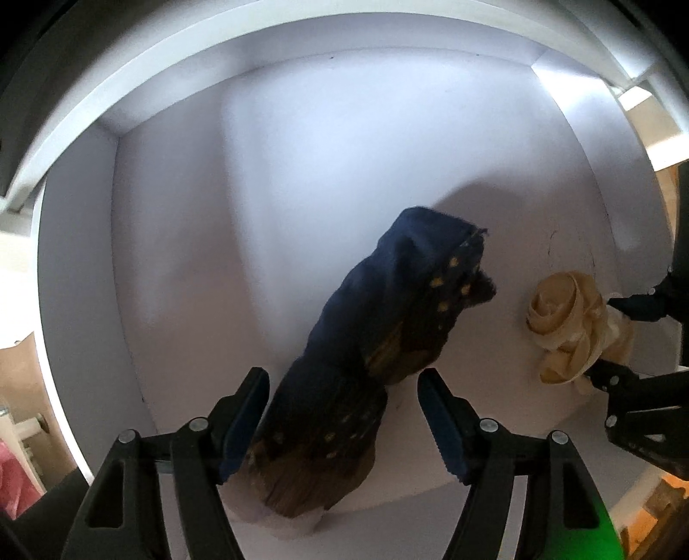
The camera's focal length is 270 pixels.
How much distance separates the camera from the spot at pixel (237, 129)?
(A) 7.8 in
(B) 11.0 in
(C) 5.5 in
(C) 5.5 in
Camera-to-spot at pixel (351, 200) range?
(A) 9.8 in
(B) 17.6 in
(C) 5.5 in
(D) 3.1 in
(C) 5.5 in
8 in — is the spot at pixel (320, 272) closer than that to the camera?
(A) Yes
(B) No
(A) Yes
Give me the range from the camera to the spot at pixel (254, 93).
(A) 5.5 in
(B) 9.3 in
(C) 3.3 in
(A) 5.5 in
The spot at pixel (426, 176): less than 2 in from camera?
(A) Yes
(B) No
(B) No
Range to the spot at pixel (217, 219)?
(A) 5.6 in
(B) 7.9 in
(A) 5.6 in
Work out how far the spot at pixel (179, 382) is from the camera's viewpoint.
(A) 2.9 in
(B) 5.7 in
(B) 5.7 in
